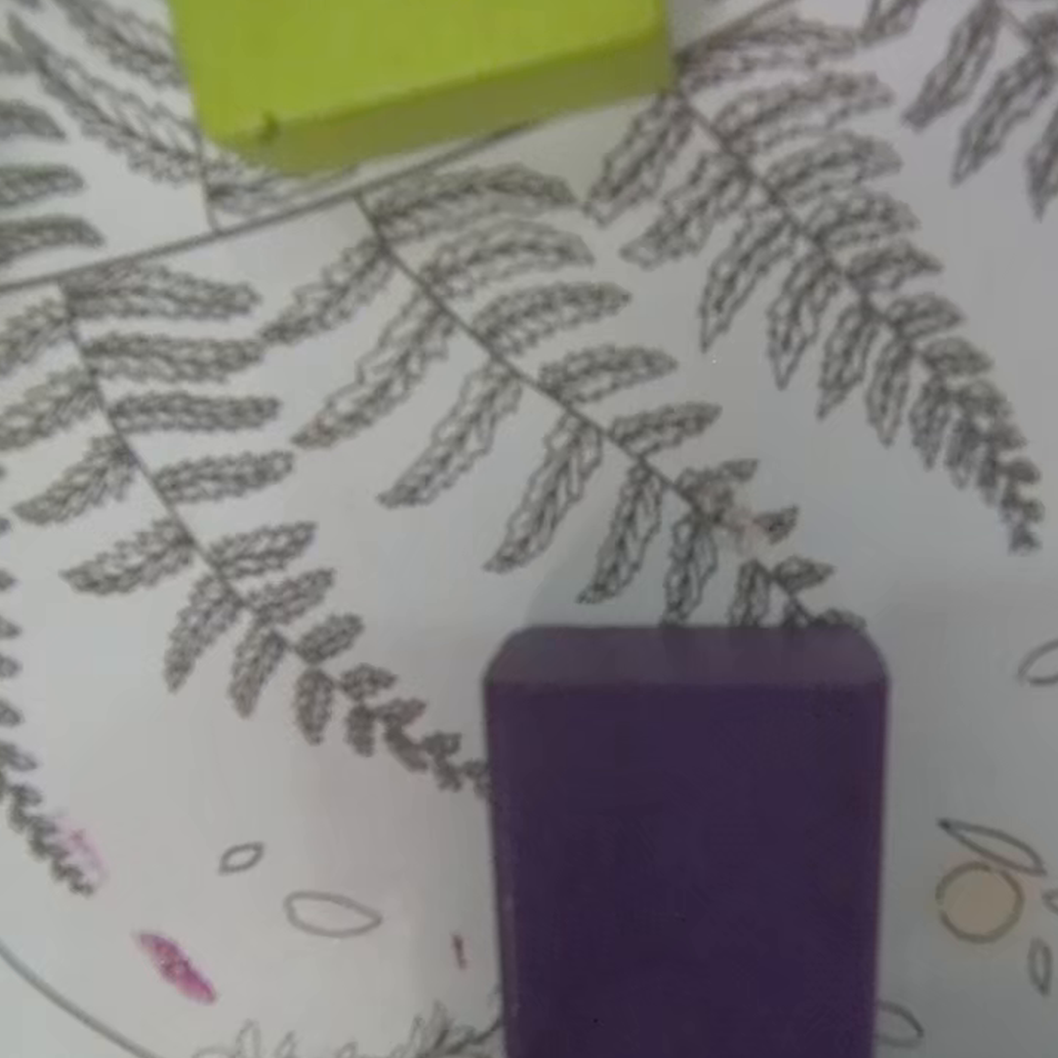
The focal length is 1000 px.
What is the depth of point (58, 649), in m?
0.084
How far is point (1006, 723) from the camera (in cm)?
8.4
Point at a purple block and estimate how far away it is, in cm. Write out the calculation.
Location: (686, 747)
Edge pixels: (506, 1015), (873, 1015)
Apparent span = 873 - 506 = 367 px
Actual span ≈ 2.8 cm
Depth = focal length × actual span / apparent span = 1000 × 2.8 / 367 = 7.6 cm
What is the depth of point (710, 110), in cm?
7.3
